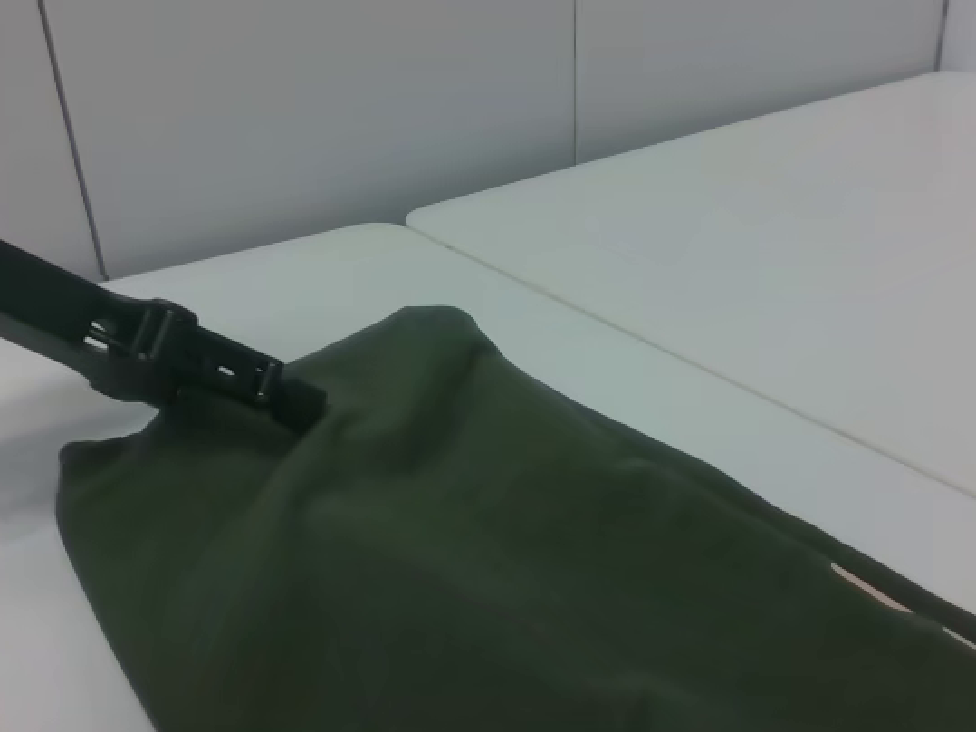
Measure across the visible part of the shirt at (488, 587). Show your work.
Real size: about 29.4 cm
Endpoints: (84, 587), (913, 587)
Size in pixels = 913 - 84 = 829 px
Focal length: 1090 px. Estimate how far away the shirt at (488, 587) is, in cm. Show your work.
Distance = focal length * real size / size in pixels = 1090 * 29.4 / 829 = 38.7 cm
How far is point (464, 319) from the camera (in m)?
0.557
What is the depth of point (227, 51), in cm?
72.1
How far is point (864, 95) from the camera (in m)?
0.964
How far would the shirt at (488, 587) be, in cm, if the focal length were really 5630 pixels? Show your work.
Distance = focal length * real size / size in pixels = 5630 * 29.4 / 829 = 199.7 cm
